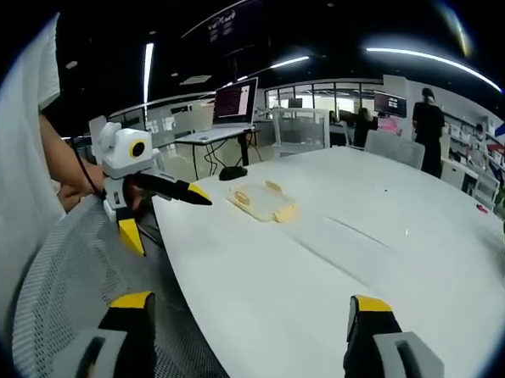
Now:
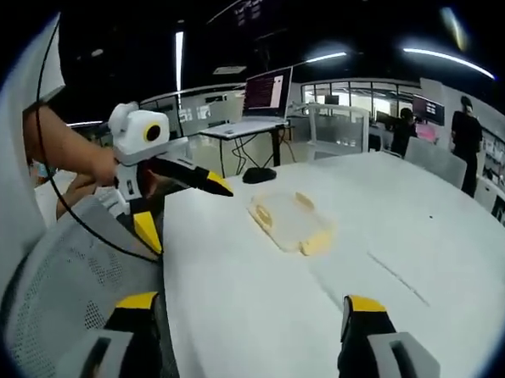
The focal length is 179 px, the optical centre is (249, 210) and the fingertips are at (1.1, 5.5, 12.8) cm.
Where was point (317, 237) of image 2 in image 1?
[286, 209]
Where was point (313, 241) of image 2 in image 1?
[283, 211]
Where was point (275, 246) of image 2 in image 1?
[253, 219]
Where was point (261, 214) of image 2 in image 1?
[240, 197]
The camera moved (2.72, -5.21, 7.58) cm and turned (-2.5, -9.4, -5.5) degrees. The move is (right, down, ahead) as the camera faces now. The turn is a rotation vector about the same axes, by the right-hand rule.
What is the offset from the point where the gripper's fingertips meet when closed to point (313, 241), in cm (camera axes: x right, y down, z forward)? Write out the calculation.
In image 1: (283, 211)
Lens distortion: small
With the camera's turn undone = (283, 211) rotated by (2.5, 9.4, 5.5) degrees = (315, 208)
Shift in y = 208 - 241 = -33 px
Pixels from centre = 208 - 210 = -2 px
Depth = (focal length * move down - pixels from centre * move ahead) / shift = (179 * (-5.21) - (-2) * 7.58) / (-33) = (-932.59 - (-15.16)) / (-33) = -917.43 / (-33) = 27.8 cm
Right of the camera ~ 10.6 cm
Down from the camera ~ 5.1 cm
Offset = (right, down, depth) - fingertips = (10.6, 5.1, 27.8) - (1.1, 5.5, 12.8) = (9.5, -0.4, 15.0) cm
Would closing now pinch that exact spot? no
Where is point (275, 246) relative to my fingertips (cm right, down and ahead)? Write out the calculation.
In image 1: (253, 219)
Lens distortion: small
With the camera's turn undone = (253, 219) rotated by (2.5, 9.4, 5.5) degrees = (282, 213)
Shift in y = 213 - 246 = -33 px
Pixels from centre = 213 - 210 = 3 px
Depth = (focal length * move down - pixels from centre * move ahead) / shift = (179 * (-5.21) - 3 * 7.58) / (-33) = (-932.59 - 22.74) / (-33) = -955.33 / (-33) = 28.9 cm
Right of the camera ~ 4.3 cm
Down from the camera ~ 6.0 cm
Offset = (right, down, depth) - fingertips = (4.3, 6.0, 28.9) - (1.1, 5.5, 12.8) = (3.2, 0.5, 16.1) cm
Would closing now pinch that exact spot? no
